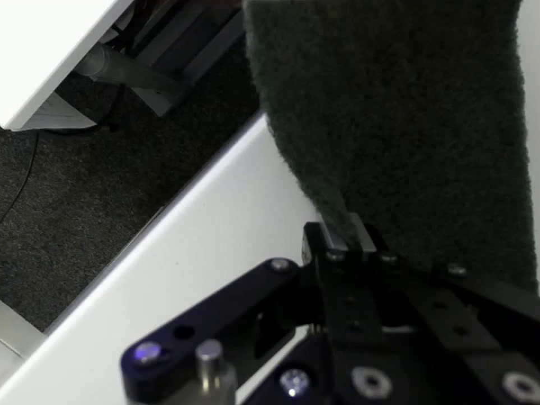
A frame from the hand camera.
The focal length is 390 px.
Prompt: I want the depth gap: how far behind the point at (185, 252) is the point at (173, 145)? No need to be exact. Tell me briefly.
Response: by 88 cm

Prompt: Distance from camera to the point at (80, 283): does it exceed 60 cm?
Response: Yes

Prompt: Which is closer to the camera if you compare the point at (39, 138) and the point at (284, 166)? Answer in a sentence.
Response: That would be the point at (284, 166).

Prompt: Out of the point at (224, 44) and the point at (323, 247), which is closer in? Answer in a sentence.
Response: That would be the point at (323, 247).

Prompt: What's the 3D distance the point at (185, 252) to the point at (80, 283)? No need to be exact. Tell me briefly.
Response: Around 111 cm, point to point.

